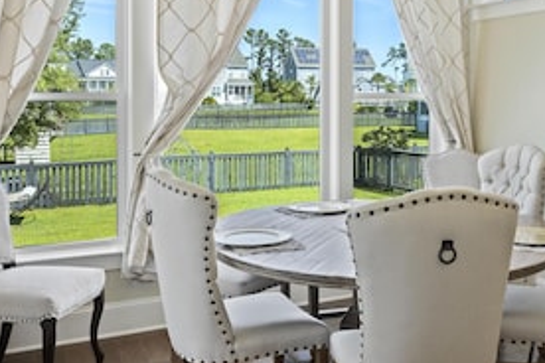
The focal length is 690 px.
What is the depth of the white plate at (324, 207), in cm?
351.0
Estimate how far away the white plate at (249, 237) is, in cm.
284.4
